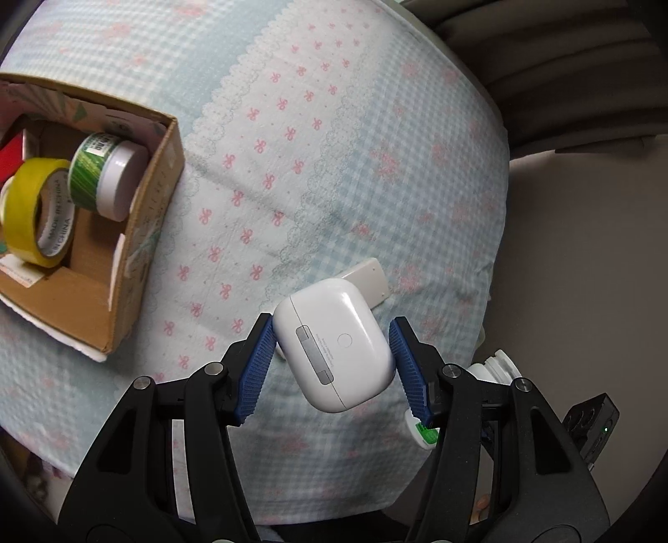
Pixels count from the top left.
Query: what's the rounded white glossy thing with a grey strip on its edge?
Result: a wireless earbud case
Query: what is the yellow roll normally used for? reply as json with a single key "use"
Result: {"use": "sticking or sealing things together"}
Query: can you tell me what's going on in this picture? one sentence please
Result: a black gripper with blue pads is positioned around a white earbud-style case over a patterned cloth, with an open cardboard box holding rolls of tape off to the left.
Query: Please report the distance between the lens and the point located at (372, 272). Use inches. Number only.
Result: 12.3
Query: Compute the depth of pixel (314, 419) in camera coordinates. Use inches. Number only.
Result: 11.4
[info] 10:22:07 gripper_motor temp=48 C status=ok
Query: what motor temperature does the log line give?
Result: 48 C
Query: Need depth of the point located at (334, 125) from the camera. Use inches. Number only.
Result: 11.4
